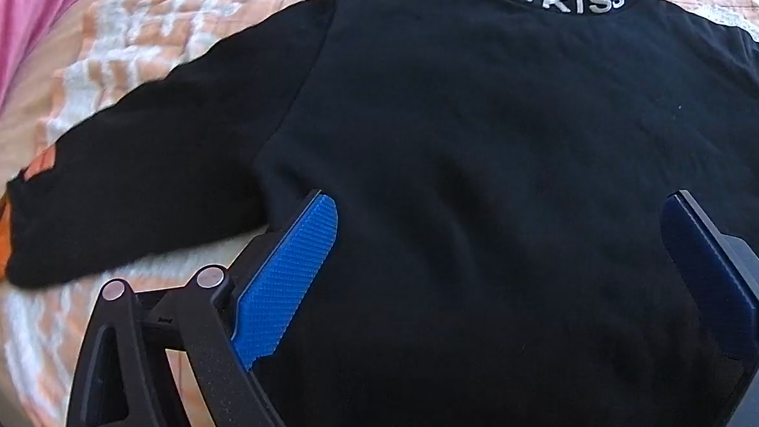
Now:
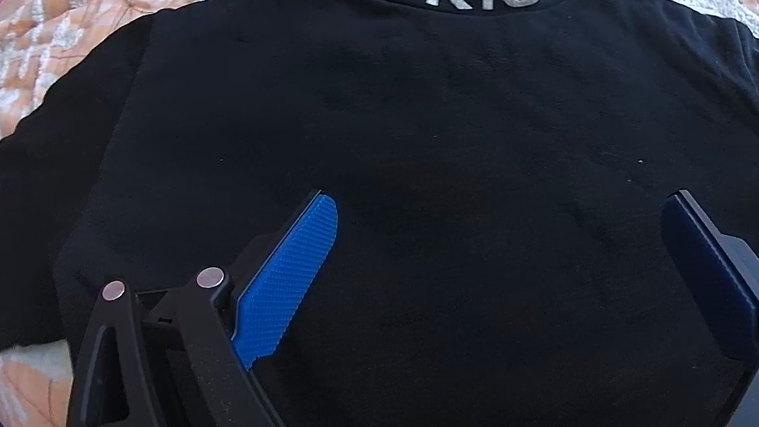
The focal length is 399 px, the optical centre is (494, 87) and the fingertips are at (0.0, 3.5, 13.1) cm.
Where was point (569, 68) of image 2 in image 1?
[632, 49]
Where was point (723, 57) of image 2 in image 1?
[731, 51]
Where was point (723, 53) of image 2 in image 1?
[731, 48]
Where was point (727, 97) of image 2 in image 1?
[732, 73]
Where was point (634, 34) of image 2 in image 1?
[670, 32]
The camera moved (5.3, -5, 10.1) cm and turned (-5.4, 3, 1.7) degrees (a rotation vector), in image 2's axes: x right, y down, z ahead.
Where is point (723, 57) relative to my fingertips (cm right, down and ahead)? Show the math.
Same point in image 1: (731, 51)
Lens distortion: too large to triangulate
Estimated depth ≈ 20.7 cm
Right of the camera ≈ 13.6 cm
Down from the camera ≈ -1.8 cm
From the fingertips = (right, down, depth) − fingertips = (13.6, -1.8, 20.7) − (0.0, 3.5, 13.1) = (13.6, -5.3, 7.6) cm
Between the fingers? no
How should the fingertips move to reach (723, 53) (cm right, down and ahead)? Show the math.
Same point in image 1: (731, 48)
Lens distortion: too large to triangulate
Estimated depth ≈ 20.9 cm
Right of the camera ≈ 13.7 cm
Down from the camera ≈ -2.0 cm
From the fingertips = (right, down, depth) − fingertips = (13.7, -2.0, 20.9) − (0.0, 3.5, 13.1) = (13.7, -5.5, 7.8) cm
Between the fingers? no
